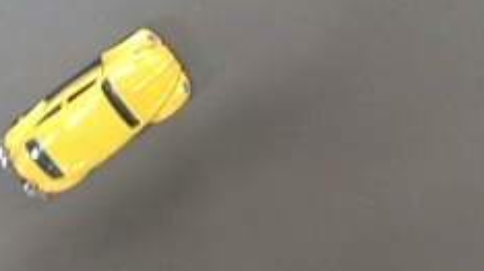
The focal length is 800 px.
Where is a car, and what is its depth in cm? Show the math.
Location: (94, 112)
Endpoints: (15, 172), (176, 57)
Span in the image = sqrt((176 - 15)^2 + (172 - 57)^2) = 198 px
True span: about 10.9 cm
Distance from the camera = focal length * true span / span in the image = 800 * 10.9 / 198 = 44.0 cm
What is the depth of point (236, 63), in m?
0.451
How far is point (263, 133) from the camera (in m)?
0.464
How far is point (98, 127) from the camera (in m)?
0.423
